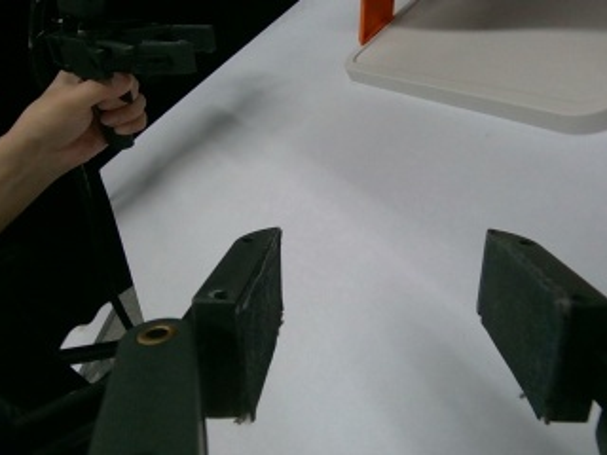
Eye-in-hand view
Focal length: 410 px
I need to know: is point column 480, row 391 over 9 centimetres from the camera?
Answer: yep
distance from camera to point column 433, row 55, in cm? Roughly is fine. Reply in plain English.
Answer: The distance from the camera to point column 433, row 55 is 29 centimetres.
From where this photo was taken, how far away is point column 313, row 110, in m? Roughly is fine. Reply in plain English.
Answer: Looking through the camera, point column 313, row 110 is about 0.35 metres away.
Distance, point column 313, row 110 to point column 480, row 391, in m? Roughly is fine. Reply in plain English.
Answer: Straight-line distance, point column 313, row 110 to point column 480, row 391: 0.27 metres.
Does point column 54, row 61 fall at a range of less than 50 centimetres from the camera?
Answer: yep
